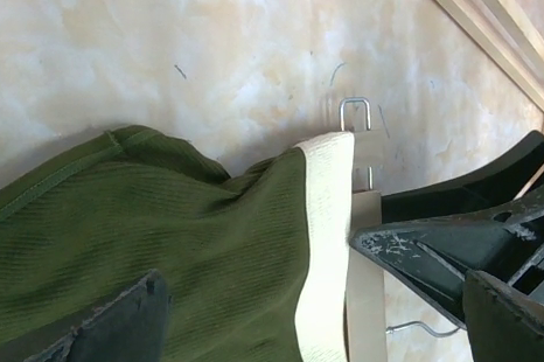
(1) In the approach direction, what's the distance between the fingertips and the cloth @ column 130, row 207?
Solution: 50 millimeters
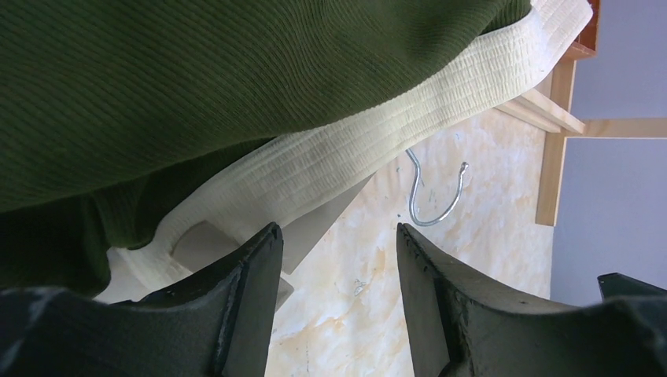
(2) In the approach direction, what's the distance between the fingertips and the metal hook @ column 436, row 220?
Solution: 90 millimeters
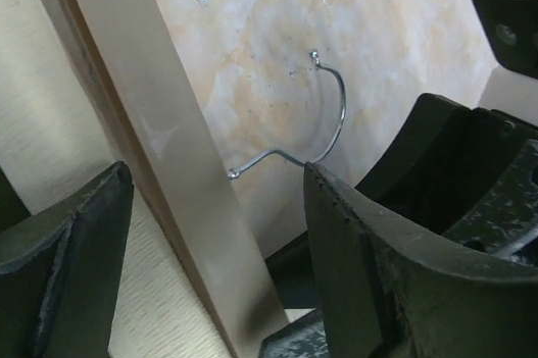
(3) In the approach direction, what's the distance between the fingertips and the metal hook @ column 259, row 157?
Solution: 34 millimeters
